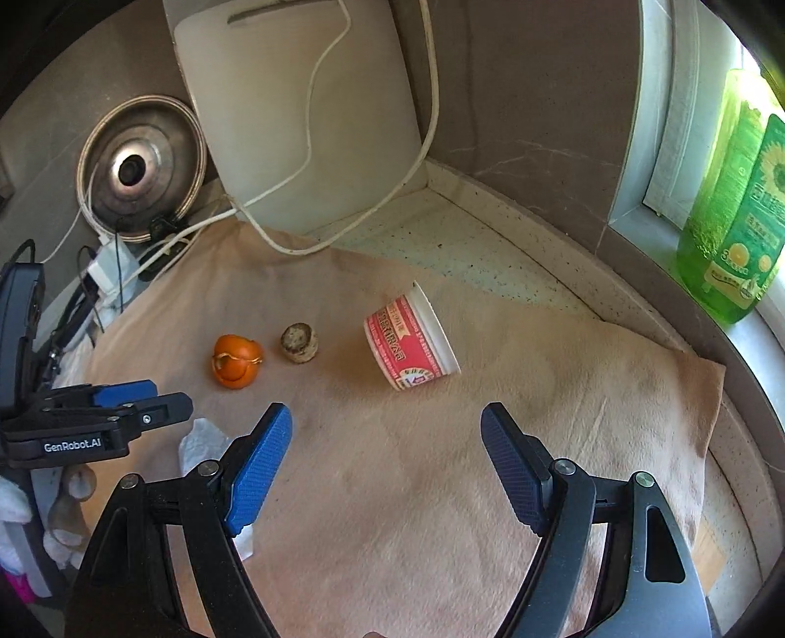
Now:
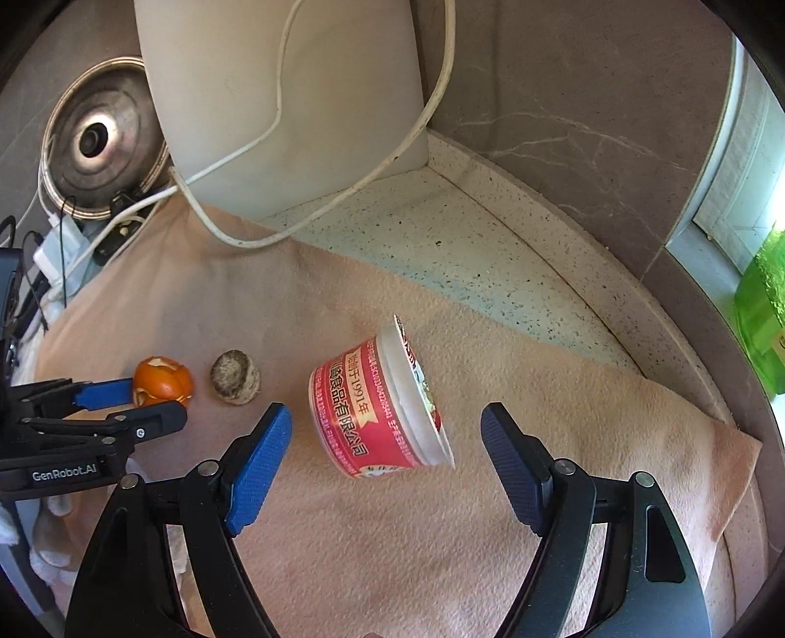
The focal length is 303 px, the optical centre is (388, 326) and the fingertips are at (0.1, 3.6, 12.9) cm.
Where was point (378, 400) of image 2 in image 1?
[411, 325]
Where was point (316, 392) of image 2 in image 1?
[370, 326]
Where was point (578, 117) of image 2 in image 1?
[533, 138]
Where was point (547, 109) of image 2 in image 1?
[511, 135]
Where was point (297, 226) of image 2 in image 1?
[335, 237]
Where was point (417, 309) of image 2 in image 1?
[428, 286]
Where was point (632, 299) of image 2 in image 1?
[590, 269]
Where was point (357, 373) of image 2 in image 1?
[395, 310]
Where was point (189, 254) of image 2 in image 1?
[241, 264]
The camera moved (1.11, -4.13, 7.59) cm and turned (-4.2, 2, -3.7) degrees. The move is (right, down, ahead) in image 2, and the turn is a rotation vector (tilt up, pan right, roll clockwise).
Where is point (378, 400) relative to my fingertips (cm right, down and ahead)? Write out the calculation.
In image 1: (411, 325)
Lens distortion: small
Without the rotation = (411, 325) rotated by (4.2, -2, 3.7) degrees = (401, 304)
Disparity in y = 304 - 400 = -96 px
Pixels from centre = 304 - 326 = -22 px
Depth = (focal length * move down - pixels from centre * move ahead) / disparity = (303 * (-4.13) - (-22) * 7.59) / (-96) = (-1251.39 - (-166.98)) / (-96) = -1084.41 / (-96) = 11.3 cm
Right of the camera = (x - centre x) * depth / focal length = (378 - 388) * 11.3 / 303 = -0.4 cm
Down from the camera = (y - centre y) * depth / focal length = (400 - 326) * 11.3 / 303 = 2.8 cm
From the fingertips = (right, down, depth) - fingertips = (-0.4, 2.8, 11.3) - (0.1, 3.6, 12.9) = (-0.5, -0.8, -1.6) cm
If I closed now, would that point be between the fingertips? maybe
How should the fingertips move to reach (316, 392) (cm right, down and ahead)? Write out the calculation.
In image 1: (370, 326)
Lens distortion: small
Without the rotation = (370, 326) rotated by (4.2, -2, 3.7) degrees = (360, 302)
Disparity in y = 302 - 392 = -90 px
Pixels from centre = 302 - 326 = -24 px
Depth = (focal length * move down - pixels from centre * move ahead) / disparity = (303 * (-4.13) - (-24) * 7.59) / (-90) = (-1251.39 - (-182.16)) / (-90) = -1069.23 / (-90) = 11.9 cm
Right of the camera = (x - centre x) * depth / focal length = (316 - 388) * 11.9 / 303 = -2.8 cm
Down from the camera = (y - centre y) * depth / focal length = (392 - 326) * 11.9 / 303 = 2.6 cm
From the fingertips = (right, down, depth) - fingertips = (-2.8, 2.6, 11.9) - (0.1, 3.6, 12.9) = (-2.9, -1.0, -1.0) cm
If I closed now, would that point be between the fingertips? maybe
